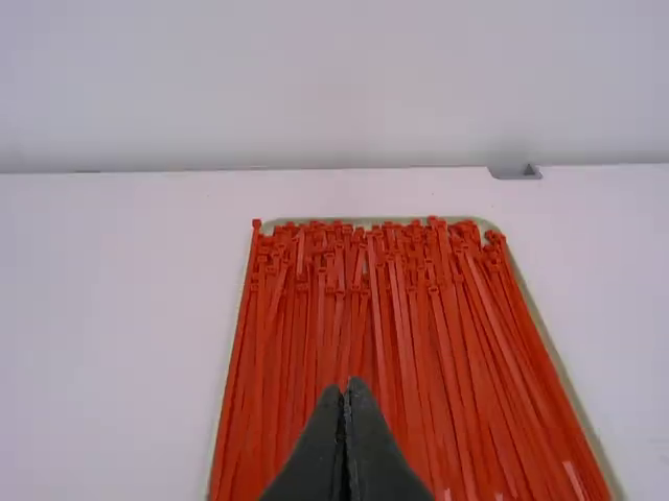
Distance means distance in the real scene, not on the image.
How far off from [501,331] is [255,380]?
20.4 cm

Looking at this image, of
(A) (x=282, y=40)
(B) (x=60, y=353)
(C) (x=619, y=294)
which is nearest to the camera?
(B) (x=60, y=353)

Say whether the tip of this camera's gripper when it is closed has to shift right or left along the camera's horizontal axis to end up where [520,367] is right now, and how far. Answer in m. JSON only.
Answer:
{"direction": "right", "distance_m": 0.138}

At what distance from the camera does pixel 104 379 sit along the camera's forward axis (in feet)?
1.03

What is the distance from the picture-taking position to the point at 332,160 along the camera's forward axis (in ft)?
1.81

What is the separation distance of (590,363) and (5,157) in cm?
70.3

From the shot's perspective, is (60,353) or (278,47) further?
(278,47)

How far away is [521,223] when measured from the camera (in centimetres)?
45.8

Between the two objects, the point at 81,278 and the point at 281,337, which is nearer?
the point at 281,337

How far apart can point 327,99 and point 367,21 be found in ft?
0.32

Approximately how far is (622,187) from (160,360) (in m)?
0.56

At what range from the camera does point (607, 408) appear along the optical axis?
0.30 metres

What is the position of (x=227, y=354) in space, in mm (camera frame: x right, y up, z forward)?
(-94, -81, 330)

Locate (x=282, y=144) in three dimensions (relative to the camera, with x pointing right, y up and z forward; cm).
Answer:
(-7.9, 14.4, 53.3)

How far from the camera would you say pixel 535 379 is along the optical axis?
1.020 ft

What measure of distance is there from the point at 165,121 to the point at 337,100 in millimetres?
215

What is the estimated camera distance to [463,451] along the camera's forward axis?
0.27m

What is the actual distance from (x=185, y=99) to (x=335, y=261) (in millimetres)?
281

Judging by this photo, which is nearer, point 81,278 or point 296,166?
point 81,278

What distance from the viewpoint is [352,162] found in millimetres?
556

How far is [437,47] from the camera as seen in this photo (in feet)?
1.52

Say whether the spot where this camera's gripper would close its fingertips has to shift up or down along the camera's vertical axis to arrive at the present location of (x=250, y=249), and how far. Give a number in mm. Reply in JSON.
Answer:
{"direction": "up", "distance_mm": 39}

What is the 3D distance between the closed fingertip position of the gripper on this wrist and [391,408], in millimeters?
214

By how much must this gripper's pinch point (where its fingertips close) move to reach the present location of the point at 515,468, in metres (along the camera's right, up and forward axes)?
(0.113, -0.106, 0.171)

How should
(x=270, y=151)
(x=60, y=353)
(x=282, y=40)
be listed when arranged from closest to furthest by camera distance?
(x=60, y=353) → (x=282, y=40) → (x=270, y=151)

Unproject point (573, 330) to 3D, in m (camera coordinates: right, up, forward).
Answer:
(0.201, -0.066, 0.354)

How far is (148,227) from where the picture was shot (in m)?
0.45
